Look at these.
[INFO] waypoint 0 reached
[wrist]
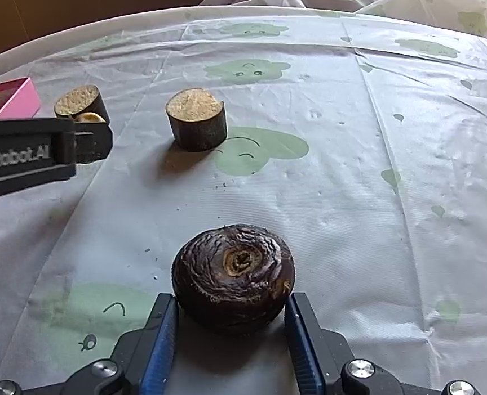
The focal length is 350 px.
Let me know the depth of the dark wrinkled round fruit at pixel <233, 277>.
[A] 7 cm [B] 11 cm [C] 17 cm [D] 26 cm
B
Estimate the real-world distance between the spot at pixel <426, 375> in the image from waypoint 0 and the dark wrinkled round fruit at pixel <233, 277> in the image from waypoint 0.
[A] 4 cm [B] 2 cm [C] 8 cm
C
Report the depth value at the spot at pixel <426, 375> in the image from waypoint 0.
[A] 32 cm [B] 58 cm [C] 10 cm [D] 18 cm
C
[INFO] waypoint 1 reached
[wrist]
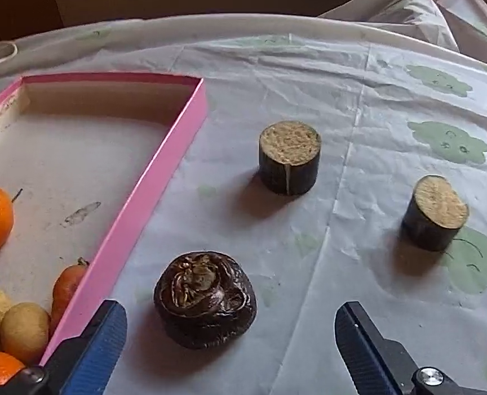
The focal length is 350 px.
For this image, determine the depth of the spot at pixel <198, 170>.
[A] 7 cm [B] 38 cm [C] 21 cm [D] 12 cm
C
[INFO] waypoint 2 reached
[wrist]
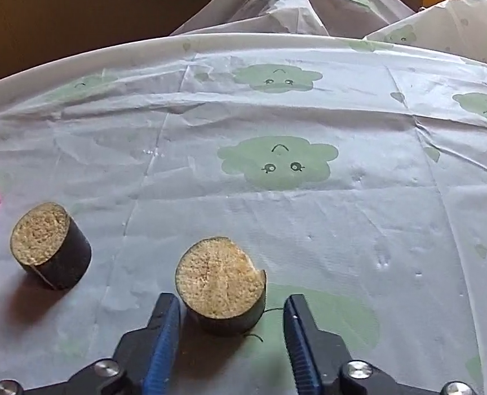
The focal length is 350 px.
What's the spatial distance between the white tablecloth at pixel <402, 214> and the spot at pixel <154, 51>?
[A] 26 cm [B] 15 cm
A
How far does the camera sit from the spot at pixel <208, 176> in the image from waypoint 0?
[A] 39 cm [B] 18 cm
B
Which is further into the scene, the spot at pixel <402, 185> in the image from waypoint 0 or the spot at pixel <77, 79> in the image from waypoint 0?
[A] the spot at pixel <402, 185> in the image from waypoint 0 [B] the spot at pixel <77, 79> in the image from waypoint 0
B
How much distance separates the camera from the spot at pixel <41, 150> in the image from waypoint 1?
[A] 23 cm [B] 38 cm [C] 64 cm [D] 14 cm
A
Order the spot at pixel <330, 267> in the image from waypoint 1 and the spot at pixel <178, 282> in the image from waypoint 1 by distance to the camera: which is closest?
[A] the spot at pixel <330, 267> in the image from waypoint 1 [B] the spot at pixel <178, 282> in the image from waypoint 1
B
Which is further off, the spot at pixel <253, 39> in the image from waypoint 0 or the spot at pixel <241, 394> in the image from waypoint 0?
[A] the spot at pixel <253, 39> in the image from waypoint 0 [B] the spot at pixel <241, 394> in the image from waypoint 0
A
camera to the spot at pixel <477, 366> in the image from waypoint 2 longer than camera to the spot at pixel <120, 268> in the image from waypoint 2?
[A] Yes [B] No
B
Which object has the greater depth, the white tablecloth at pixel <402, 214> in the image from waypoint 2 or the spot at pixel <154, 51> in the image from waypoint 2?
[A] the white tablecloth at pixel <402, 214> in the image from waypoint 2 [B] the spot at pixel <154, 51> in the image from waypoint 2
B
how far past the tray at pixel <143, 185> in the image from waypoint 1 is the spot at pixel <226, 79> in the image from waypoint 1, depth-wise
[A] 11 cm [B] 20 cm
A
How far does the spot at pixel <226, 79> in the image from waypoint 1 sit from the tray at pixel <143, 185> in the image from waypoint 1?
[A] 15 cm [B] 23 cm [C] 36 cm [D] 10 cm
A
